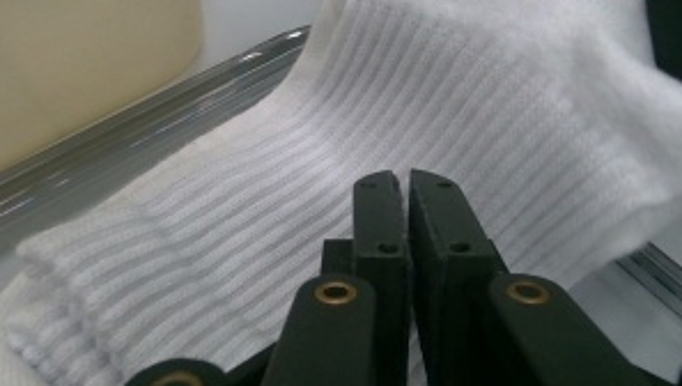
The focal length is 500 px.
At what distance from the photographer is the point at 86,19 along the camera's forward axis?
0.115 m

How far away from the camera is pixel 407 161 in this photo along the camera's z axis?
0.103 metres

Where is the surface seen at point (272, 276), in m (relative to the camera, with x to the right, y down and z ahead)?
(-0.013, 0.016, 0.095)

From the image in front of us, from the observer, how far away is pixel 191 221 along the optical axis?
95 millimetres

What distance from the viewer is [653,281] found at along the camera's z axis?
12.3 centimetres

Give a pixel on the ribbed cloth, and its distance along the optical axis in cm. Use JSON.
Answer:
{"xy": [504, 83], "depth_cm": 9.1}

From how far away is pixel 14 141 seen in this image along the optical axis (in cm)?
12.5

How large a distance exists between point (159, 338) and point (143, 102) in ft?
0.272

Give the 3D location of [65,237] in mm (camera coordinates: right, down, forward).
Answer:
(-47, 8, 85)

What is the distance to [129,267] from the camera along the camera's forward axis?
86mm

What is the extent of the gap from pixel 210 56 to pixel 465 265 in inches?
4.78

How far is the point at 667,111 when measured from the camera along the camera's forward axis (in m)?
0.081

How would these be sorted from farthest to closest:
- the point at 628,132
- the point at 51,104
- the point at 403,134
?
the point at 51,104, the point at 403,134, the point at 628,132

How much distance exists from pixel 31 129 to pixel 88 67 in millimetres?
21

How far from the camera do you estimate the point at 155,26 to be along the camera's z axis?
13.0 cm

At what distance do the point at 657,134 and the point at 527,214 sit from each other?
0.025 m

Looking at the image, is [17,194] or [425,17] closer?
[425,17]

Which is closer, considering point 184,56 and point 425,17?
point 425,17
